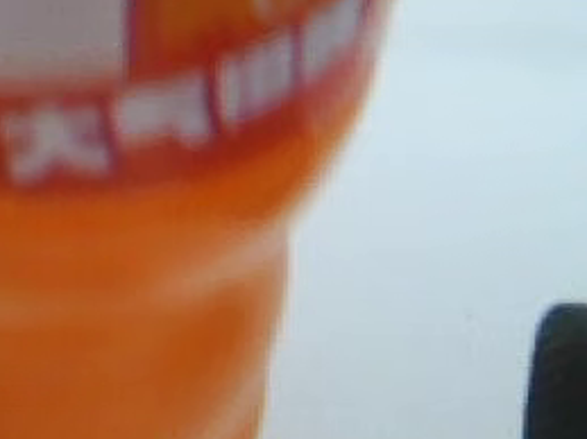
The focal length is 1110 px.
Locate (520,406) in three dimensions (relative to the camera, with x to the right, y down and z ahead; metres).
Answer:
(0.041, 0.034, 0.225)

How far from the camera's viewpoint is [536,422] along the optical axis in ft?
0.415

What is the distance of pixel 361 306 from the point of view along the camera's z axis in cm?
23.4

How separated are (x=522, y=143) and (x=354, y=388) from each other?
89mm

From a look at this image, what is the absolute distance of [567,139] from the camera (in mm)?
284

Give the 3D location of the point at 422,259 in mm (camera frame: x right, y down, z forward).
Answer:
(27, 8, 247)

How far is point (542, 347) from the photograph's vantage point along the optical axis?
0.123m

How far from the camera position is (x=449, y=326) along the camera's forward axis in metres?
0.236

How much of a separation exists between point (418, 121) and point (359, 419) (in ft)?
0.294

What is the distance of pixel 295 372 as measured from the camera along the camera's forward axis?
0.722 feet

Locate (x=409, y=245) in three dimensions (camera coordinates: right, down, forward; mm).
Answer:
(24, 5, 249)

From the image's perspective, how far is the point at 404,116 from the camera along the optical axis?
28.0 centimetres

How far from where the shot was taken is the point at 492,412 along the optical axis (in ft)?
0.732

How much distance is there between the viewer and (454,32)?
30.8cm

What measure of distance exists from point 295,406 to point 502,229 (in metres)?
0.071
